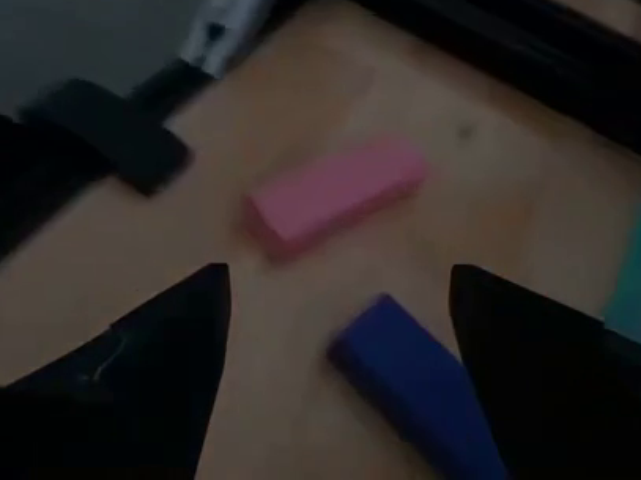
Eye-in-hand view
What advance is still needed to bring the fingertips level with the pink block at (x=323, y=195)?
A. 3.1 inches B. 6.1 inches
A. 3.1 inches
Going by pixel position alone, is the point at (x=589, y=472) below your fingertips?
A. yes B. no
A. yes
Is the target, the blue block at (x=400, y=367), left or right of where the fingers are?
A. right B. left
A. right
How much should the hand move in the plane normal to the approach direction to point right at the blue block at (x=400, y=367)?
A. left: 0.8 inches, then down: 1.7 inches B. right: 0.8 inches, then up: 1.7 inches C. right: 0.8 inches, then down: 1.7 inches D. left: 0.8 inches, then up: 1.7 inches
C. right: 0.8 inches, then down: 1.7 inches
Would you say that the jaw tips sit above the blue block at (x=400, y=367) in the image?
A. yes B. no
A. yes
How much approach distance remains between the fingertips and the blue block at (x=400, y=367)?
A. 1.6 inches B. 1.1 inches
B. 1.1 inches
